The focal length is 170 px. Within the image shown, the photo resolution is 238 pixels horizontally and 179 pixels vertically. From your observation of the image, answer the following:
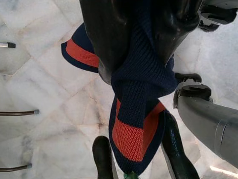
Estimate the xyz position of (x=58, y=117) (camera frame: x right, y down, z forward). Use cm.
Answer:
(-33.4, 15.3, 94.0)

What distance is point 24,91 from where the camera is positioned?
924mm

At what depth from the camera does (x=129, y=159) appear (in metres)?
0.069

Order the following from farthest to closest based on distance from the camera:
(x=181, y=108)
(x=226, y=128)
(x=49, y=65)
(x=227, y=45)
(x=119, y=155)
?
(x=49, y=65), (x=227, y=45), (x=181, y=108), (x=226, y=128), (x=119, y=155)

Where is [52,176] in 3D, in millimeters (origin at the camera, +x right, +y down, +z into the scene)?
(-427, 557, 1077)

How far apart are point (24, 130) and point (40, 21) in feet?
2.047

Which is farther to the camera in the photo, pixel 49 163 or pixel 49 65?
pixel 49 163

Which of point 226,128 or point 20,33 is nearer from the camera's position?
point 226,128

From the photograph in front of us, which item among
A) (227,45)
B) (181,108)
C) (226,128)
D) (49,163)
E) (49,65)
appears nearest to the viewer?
(226,128)

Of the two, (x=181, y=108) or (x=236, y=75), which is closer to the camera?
(x=181, y=108)

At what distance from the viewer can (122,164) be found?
7.2 centimetres

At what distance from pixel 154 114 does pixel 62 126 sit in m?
0.941

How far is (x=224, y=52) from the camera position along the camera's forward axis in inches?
28.13

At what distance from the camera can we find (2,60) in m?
0.892

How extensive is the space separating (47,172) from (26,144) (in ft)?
0.746

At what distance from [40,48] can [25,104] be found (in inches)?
13.16

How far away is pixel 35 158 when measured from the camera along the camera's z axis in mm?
1049

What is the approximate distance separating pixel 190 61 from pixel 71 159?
85.9 cm

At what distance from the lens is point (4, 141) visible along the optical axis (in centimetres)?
104.2

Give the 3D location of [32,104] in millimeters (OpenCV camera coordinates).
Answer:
(-481, 84, 941)

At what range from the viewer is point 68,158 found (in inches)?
39.98

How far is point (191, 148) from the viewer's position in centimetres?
87.8

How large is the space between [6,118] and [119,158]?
3.726 feet
